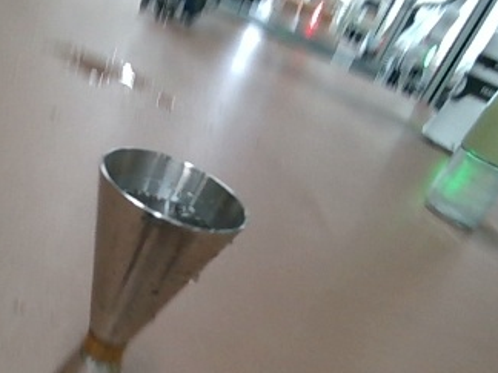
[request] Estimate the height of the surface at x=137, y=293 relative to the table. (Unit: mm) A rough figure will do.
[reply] 72 mm
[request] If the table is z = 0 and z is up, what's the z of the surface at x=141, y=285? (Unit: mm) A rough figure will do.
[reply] 77 mm
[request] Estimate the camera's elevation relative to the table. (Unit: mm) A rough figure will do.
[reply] 186 mm
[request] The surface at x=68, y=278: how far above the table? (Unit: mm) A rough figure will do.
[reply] 0 mm
